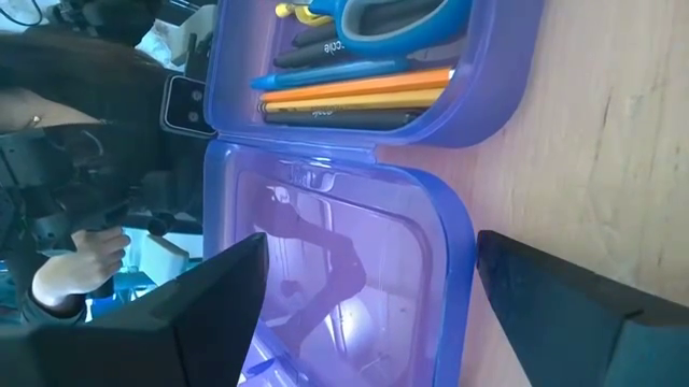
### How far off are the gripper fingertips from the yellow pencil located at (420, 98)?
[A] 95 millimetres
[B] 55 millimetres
[B] 55 millimetres

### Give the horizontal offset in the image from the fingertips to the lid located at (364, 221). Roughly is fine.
Left 2 millimetres.

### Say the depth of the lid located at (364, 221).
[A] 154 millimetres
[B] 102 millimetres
[A] 154 millimetres

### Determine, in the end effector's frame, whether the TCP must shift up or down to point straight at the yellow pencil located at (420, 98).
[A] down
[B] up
[B] up

